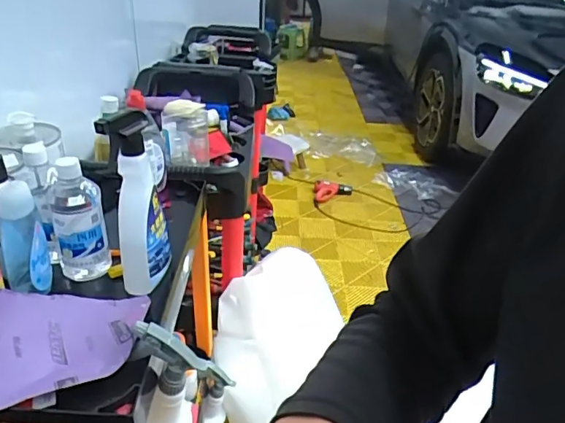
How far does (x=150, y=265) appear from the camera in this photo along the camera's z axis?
27.36 inches

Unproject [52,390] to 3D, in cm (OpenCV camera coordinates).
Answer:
(-24.0, 18.8, 52.5)

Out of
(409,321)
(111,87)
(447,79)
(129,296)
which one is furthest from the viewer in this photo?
(447,79)

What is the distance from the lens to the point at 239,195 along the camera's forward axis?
3.626 feet

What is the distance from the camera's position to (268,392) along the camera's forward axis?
1172 mm

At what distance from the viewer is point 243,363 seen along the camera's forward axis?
1.165 metres

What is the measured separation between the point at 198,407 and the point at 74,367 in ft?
1.826

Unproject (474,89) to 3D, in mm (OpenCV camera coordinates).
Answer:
(933, -595, 2444)

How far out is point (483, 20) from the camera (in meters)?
2.554

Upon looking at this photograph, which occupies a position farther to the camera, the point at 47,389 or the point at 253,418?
the point at 253,418

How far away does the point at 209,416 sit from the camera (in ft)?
3.688

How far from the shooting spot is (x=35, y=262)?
2.128 feet

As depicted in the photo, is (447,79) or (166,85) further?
(447,79)

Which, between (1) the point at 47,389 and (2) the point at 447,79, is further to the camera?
(2) the point at 447,79

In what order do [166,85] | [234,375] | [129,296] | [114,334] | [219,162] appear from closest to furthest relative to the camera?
[114,334] < [129,296] < [234,375] < [219,162] < [166,85]

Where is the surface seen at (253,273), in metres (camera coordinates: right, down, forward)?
(-0.075, 0.161, 1.298)

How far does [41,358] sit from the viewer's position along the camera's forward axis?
566mm

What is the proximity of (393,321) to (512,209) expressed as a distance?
0.114 m

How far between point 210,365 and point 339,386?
2.739 ft

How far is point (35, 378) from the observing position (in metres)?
0.551

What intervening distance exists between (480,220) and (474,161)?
2588 mm

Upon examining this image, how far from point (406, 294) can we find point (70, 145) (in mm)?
1200

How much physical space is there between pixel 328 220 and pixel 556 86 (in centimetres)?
245.0
